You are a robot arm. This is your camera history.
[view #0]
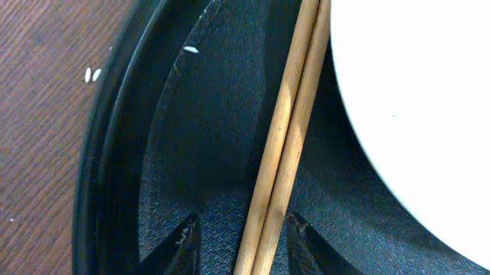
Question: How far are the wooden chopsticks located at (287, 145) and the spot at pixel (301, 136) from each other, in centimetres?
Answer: 0.7 cm

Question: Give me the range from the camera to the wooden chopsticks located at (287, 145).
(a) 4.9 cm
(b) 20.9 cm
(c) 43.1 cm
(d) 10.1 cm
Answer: (d)

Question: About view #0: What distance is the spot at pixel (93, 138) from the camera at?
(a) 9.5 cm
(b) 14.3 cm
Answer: (a)

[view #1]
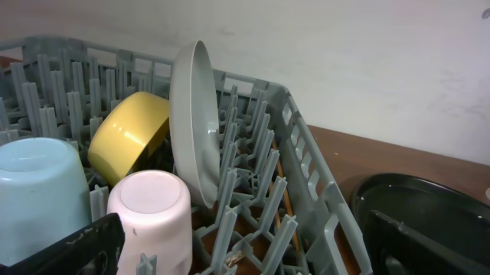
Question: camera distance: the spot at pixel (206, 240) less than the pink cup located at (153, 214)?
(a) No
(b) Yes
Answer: (a)

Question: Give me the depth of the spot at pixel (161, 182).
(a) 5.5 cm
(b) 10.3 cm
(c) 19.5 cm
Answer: (c)

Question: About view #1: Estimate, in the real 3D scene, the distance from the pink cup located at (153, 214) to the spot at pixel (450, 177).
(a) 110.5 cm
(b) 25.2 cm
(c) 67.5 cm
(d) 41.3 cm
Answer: (c)

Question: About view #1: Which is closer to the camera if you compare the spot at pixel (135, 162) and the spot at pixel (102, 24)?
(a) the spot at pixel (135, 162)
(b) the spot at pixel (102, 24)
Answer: (a)

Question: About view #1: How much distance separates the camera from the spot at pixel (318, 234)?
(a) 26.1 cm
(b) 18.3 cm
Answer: (a)

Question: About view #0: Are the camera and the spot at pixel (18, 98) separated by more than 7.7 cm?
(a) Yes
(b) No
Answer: (a)

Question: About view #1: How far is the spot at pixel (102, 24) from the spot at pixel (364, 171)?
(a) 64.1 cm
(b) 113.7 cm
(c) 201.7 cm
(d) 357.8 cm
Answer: (a)

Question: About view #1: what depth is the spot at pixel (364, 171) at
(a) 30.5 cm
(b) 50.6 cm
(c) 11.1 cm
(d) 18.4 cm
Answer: (b)

